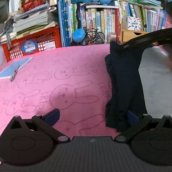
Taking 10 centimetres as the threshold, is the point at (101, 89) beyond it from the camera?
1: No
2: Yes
2: Yes
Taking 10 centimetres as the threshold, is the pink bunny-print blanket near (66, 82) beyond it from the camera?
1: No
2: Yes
2: Yes
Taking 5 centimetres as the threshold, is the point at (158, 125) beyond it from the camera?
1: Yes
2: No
1: Yes
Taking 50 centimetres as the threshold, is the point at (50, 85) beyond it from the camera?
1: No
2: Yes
1: No
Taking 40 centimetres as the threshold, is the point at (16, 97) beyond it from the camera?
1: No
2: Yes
1: No
